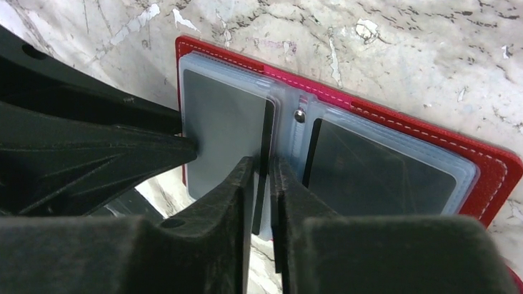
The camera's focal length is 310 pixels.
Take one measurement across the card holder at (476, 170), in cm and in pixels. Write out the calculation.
Physical size ≈ 14.7 cm
Edge pixels: (178, 93), (498, 208)
Size in the image = √((498 − 178)² + (208 − 93)²) = 340 px
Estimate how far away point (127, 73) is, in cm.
21.0
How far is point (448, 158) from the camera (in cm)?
10.4
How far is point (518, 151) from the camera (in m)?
0.096
